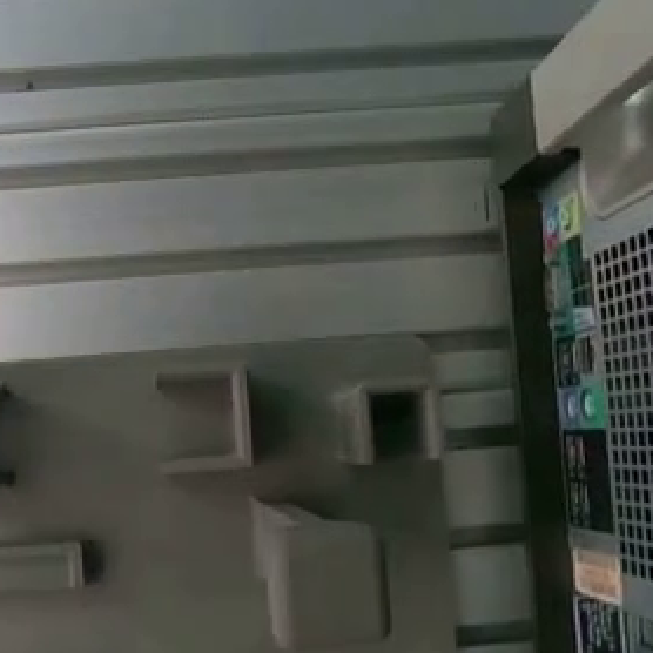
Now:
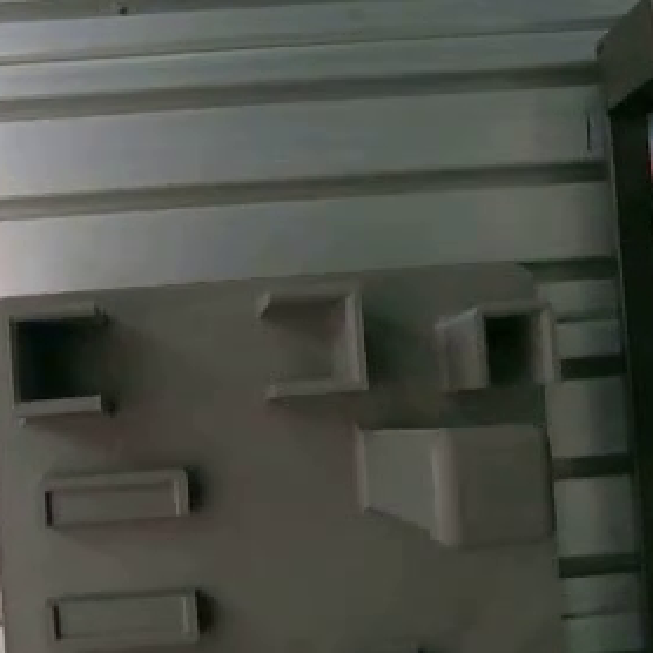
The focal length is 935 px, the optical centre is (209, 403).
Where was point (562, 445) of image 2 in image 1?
[459, 514]
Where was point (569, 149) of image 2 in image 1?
[467, 220]
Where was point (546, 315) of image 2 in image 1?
[430, 393]
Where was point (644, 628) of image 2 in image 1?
out of view
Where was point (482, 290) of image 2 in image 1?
[380, 361]
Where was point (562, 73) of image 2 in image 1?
[460, 146]
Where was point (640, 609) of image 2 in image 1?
out of view
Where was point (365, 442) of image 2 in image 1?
[260, 515]
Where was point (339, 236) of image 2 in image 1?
[239, 307]
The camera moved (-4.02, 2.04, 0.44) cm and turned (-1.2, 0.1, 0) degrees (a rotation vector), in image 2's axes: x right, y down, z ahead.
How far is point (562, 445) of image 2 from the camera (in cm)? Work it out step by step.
Same point in image 1: (459, 514)
Lens distortion: small
With the camera's turn undone = (459, 514) rotated by (1.2, -0.1, 0) degrees = (457, 494)
Shift in x = 457 - 562 = -105 px
Pixels from centre = 457 - 209 = 248 px
Depth = (focal length × move right - pixels from centre × move ahead) / shift = (935 × (-4.02) - 248 × 0.44) / (-105) = (-3758.7 - 109.12) / (-105) = -3867.82 / (-105) = 36.8 cm
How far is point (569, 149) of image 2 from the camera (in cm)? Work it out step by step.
Same point in image 1: (467, 220)
Lens distortion: small
With the camera's turn undone = (467, 220) rotated by (1.2, -0.1, 0) degrees = (466, 200)
Shift in x = 466 - 569 = -103 px
Pixels from centre = 466 - 209 = 257 px
Depth = (focal length × move right - pixels from centre × move ahead) / shift = (935 × (-4.02) - 257 × 0.44) / (-103) = (-3758.7 - 113.08) / (-103) = -3871.78 / (-103) = 37.6 cm
